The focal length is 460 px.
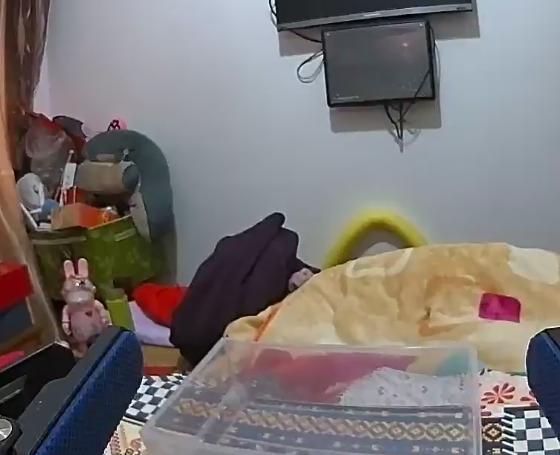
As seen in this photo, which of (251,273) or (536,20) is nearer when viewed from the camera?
(251,273)

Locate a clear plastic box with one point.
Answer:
(323, 419)

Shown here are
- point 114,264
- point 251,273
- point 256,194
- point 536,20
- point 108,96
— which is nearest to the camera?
point 251,273

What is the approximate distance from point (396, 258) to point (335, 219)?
2.642 feet

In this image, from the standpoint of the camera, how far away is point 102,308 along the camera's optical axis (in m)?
1.224

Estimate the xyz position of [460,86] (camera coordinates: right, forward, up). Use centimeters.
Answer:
(63.9, 150.0, 50.4)

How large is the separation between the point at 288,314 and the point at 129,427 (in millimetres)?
530

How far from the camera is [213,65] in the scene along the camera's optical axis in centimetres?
181.7

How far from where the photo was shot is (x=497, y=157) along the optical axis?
1515mm

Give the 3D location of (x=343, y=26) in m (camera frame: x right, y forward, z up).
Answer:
(0.217, 1.540, 0.726)

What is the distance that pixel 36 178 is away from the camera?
6.356ft

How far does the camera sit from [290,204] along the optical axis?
184.4 cm

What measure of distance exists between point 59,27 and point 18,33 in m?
0.269

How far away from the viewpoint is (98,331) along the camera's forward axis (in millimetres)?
1206

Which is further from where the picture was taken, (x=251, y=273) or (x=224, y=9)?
(x=224, y=9)

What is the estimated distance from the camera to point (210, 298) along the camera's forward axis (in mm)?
1061

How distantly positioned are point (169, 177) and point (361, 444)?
177.5cm

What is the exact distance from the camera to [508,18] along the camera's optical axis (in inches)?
53.90
